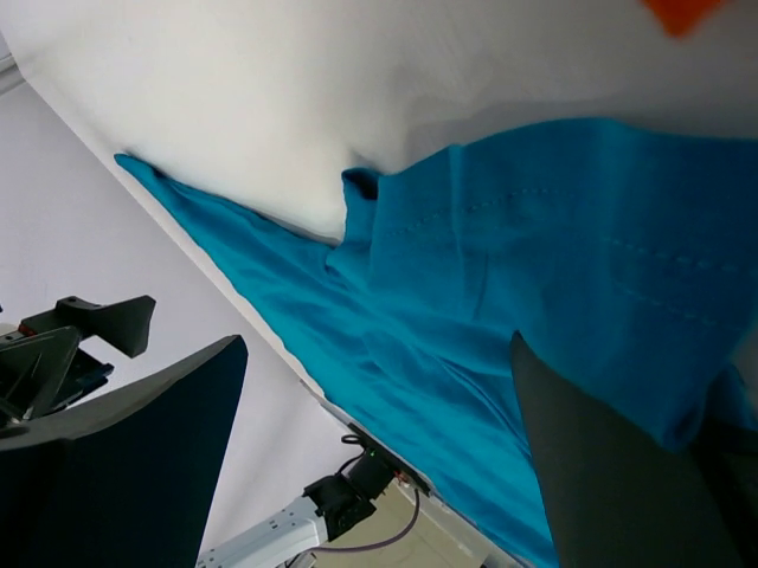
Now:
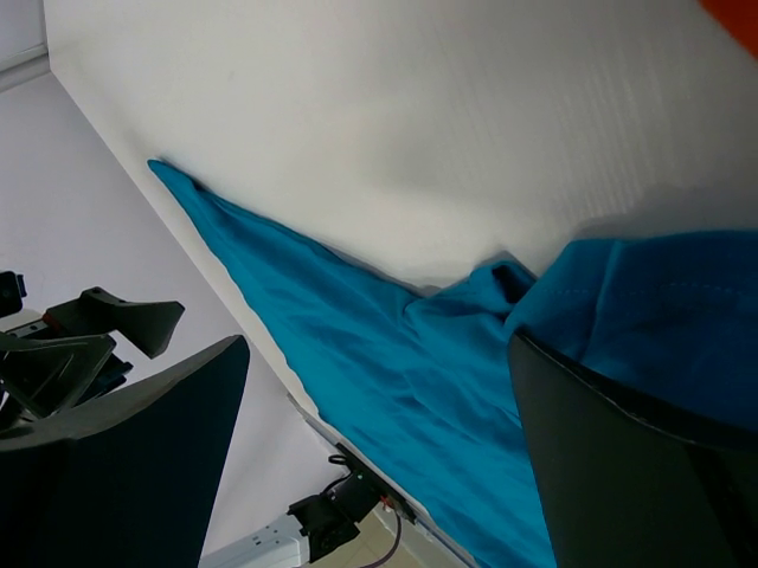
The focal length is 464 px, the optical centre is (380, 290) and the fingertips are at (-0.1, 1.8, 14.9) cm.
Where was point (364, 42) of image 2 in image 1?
out of view
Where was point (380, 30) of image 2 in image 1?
out of view
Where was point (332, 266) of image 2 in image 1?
[265, 233]
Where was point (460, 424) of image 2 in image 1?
[407, 381]
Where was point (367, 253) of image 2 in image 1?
[295, 215]
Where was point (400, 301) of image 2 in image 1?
[321, 256]
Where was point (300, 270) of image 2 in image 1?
[249, 244]
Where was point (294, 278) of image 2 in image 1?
[249, 254]
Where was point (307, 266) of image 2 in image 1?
[251, 239]
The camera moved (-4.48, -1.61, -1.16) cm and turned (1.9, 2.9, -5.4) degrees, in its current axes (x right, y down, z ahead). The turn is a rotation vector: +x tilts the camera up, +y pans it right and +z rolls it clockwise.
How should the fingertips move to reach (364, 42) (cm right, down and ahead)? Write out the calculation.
In image 1: out of view, so can't triangulate
Depth ≈ 14.2 cm
Right of the camera = (x − centre x) × depth ÷ focal length = (364 − 380) × 14.2 ÷ 464 = -0.5 cm
Down from the camera = (y − centre y) × depth ÷ focal length = (42 − 290) × 14.2 ÷ 464 = -7.6 cm
From the fingertips = (right, down, depth) − fingertips = (-0.5, -7.6, 14.2) − (-0.1, 1.8, 14.9) = (-0.4, -9.4, -0.7) cm
If I closed now, would that point be between the fingertips? no
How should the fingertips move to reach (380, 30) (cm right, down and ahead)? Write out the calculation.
In image 1: out of view, so can't triangulate
Depth ≈ 13.4 cm
Right of the camera = (x − centre x) × depth ÷ focal length = (380 − 380) × 13.4 ÷ 464 = 0.0 cm
Down from the camera = (y − centre y) × depth ÷ focal length = (30 − 290) × 13.4 ÷ 464 = -7.5 cm
From the fingertips = (right, down, depth) − fingertips = (0.0, -7.5, 13.4) − (-0.1, 1.8, 14.9) = (0.1, -9.3, -1.5) cm
If I closed now, would that point be between the fingertips? no
